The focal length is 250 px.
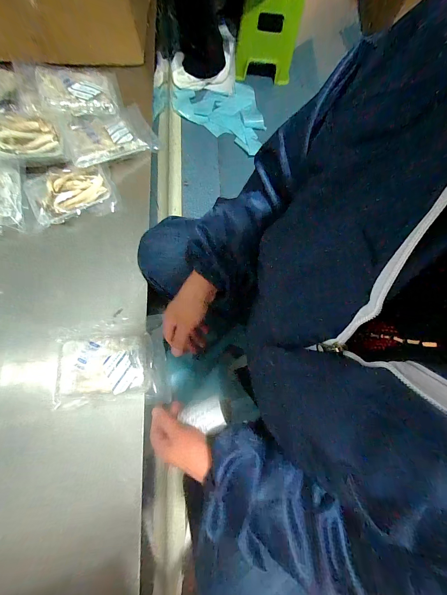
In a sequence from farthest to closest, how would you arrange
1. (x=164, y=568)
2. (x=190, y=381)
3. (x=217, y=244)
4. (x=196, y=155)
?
(x=196, y=155) > (x=164, y=568) > (x=190, y=381) > (x=217, y=244)

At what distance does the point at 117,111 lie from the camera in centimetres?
61.9

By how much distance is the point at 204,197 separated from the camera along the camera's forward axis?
1.11m

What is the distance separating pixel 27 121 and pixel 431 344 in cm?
77.0

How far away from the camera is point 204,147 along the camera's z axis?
1104 mm

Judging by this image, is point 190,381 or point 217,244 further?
point 190,381

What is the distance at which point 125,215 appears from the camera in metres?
0.56

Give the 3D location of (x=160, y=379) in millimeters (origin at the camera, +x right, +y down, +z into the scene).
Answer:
(-112, 146, 446)

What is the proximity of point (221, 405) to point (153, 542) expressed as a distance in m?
0.53

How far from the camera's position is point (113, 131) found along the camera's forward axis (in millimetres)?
574

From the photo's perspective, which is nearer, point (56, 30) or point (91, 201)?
point (91, 201)

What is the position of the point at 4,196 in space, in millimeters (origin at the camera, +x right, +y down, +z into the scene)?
(-441, -204, 505)

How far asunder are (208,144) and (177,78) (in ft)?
1.22

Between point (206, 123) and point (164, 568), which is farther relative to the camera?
point (206, 123)

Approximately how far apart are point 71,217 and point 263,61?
111.6 centimetres

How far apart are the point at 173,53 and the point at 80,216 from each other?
1.03m

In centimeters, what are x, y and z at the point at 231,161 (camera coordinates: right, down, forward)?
(3.5, -59.9, 111.0)

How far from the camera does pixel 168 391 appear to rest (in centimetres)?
44.2

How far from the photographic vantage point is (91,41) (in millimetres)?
760

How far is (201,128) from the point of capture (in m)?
1.12

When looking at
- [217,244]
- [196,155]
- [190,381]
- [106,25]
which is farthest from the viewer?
[196,155]

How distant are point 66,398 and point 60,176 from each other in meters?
0.46

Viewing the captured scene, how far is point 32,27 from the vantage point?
741 mm
